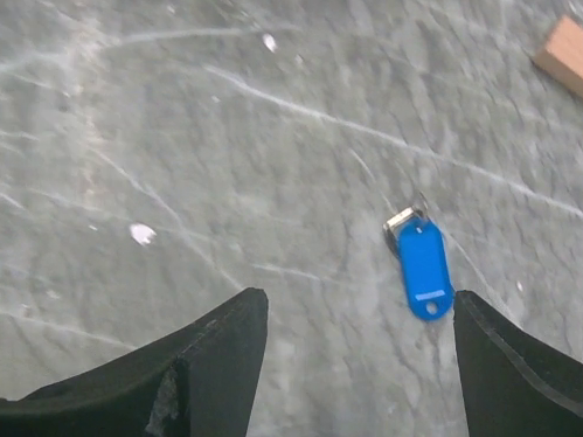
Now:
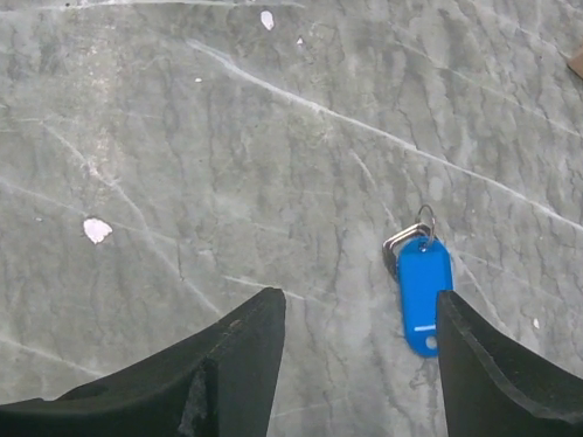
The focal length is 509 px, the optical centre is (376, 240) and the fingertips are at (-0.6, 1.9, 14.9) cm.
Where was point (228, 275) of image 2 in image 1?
[255, 263]
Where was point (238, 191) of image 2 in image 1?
[258, 191]
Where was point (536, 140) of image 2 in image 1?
[509, 129]
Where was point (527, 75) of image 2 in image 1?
[497, 72]
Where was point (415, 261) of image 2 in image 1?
[412, 240]
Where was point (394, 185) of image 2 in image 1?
[389, 176]
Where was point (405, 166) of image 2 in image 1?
[398, 159]
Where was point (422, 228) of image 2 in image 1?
[417, 211]
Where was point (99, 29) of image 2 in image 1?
[129, 62]
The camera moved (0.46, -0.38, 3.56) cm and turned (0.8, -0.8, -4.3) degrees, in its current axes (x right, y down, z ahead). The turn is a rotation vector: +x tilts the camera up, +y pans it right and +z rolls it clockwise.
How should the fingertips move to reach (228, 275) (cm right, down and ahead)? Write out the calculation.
In image 1: (255, 263)
Lens distortion: small
Without the rotation = (255, 263) rotated by (-0.8, 0.8, 4.3) degrees = (261, 261)
Disparity in x = 261 - 228 = 33 px
Pixels from centre = 261 - 376 = -115 px
Depth = (focal length * move right - pixels from centre * move ahead) / disparity = (509 * 0.46 - (-115) * 3.56) / 33 = (234.14 - (-409.4)) / 33 = 643.54 / 33 = 19.5 cm
Right of the camera = (x - centre x) * depth / focal length = (228 - 376) * 19.5 / 509 = -5.7 cm
Down from the camera = (y - centre y) * depth / focal length = (275 - 240) * 19.5 / 509 = 1.3 cm
From the fingertips = (right, down, depth) - fingertips = (-5.7, 1.3, 19.5) - (-0.6, 1.9, 14.9) = (-5.1, -0.6, 4.6) cm
Between the fingers? no
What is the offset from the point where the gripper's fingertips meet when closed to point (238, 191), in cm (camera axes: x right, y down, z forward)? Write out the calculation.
In image 1: (258, 191)
Lens distortion: small
Without the rotation = (258, 191) rotated by (-0.8, 0.8, 4.3) degrees = (269, 190)
Disparity in x = 269 - 238 = 31 px
Pixels from centre = 269 - 376 = -107 px
Depth = (focal length * move right - pixels from centre * move ahead) / disparity = (509 * 0.46 - (-107) * 3.56) / 31 = (234.14 - (-380.92)) / 31 = 615.06 / 31 = 19.8 cm
Right of the camera = (x - centre x) * depth / focal length = (238 - 376) * 19.8 / 509 = -5.4 cm
Down from the camera = (y - centre y) * depth / focal length = (191 - 240) * 19.8 / 509 = -1.9 cm
From the fingertips = (right, down, depth) - fingertips = (-5.4, -1.9, 19.8) - (-0.6, 1.9, 14.9) = (-4.8, -3.8, 4.9) cm
Between the fingers? no
